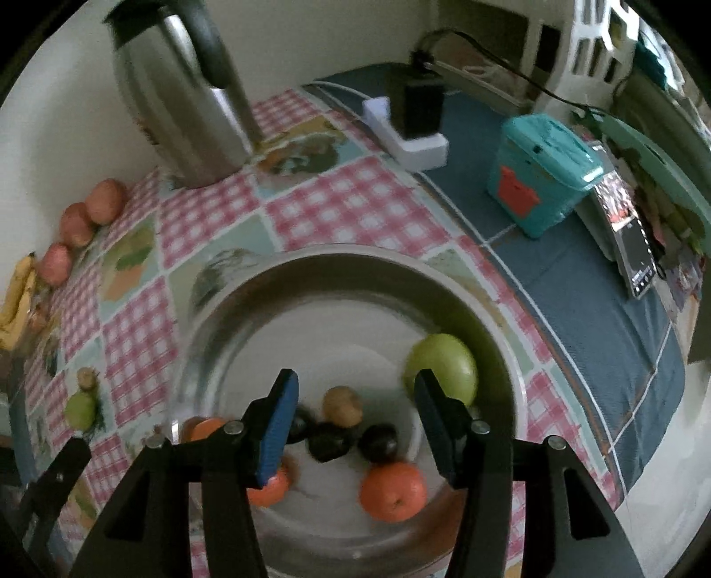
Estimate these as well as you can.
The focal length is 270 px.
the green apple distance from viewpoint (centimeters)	13.9
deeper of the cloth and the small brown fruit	cloth
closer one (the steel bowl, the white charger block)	steel bowl
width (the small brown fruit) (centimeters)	2.4
